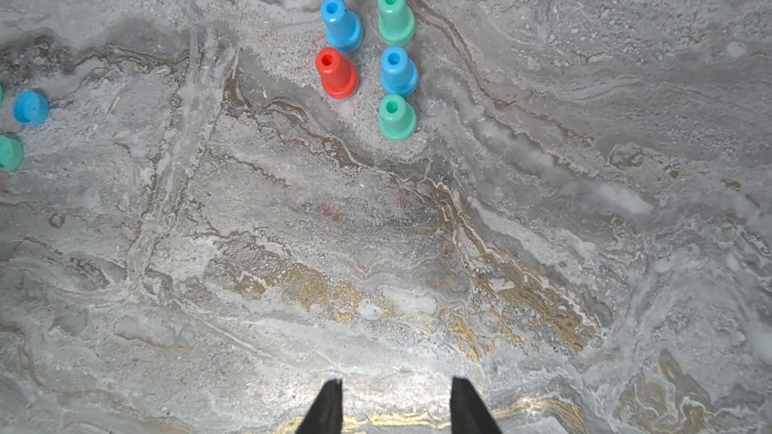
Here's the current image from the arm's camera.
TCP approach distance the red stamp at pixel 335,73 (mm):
171
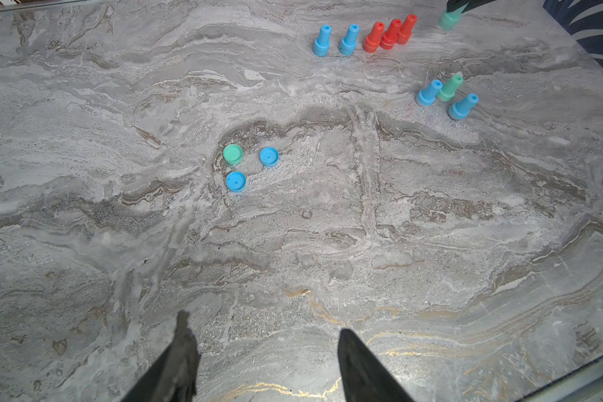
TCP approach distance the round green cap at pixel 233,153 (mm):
270
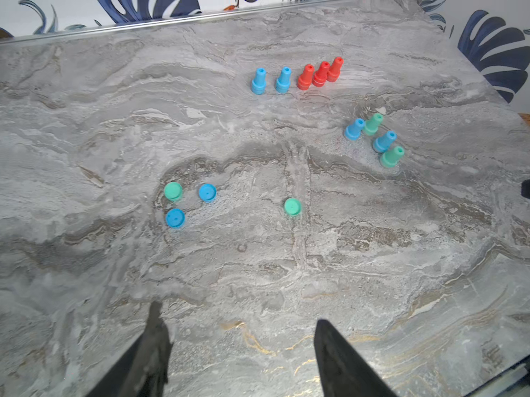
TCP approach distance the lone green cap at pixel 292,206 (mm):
256
